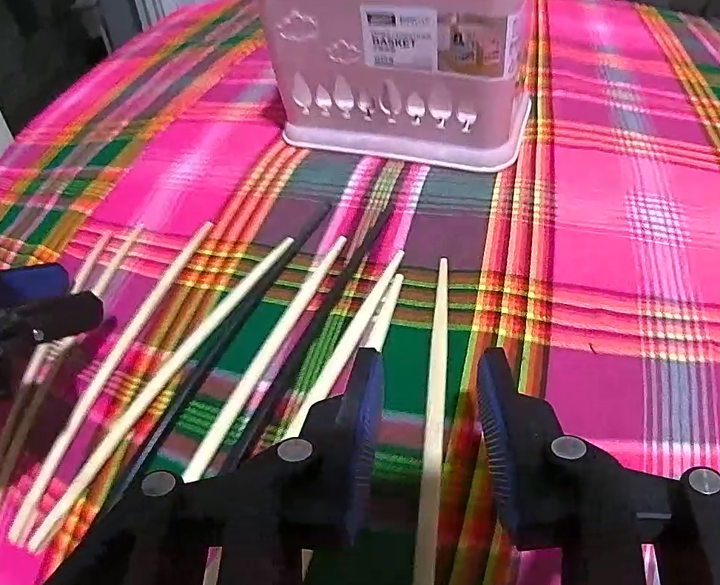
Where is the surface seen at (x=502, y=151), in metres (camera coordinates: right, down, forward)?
(0.075, -0.075, 0.226)

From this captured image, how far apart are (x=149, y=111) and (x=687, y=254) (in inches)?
15.97

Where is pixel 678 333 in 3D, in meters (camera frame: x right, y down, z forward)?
(0.129, 0.020, 0.153)

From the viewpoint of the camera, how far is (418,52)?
0.194 meters

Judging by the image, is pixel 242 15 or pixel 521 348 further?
pixel 242 15

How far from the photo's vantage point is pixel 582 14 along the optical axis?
376mm

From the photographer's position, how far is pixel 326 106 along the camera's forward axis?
0.245 metres

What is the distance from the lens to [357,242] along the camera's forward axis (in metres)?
0.212

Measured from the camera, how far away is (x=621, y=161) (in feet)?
0.718

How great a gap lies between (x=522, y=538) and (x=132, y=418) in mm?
161

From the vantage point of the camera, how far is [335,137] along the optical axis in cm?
25.7

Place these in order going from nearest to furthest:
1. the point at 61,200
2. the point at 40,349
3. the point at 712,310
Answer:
1. the point at 712,310
2. the point at 40,349
3. the point at 61,200

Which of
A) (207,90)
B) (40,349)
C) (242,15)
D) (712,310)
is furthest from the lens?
(242,15)

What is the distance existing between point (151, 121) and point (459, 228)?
10.90 inches

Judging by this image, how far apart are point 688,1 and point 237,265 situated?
4.983 feet

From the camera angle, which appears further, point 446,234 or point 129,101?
point 129,101

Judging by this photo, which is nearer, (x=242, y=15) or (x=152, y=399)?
(x=152, y=399)

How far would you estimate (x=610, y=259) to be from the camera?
181 millimetres

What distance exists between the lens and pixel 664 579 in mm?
55

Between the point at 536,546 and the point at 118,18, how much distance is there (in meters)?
2.113

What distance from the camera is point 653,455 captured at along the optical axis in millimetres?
128

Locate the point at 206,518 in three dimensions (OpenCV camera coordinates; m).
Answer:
(-0.029, 0.041, 0.072)

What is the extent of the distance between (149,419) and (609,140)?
285 mm
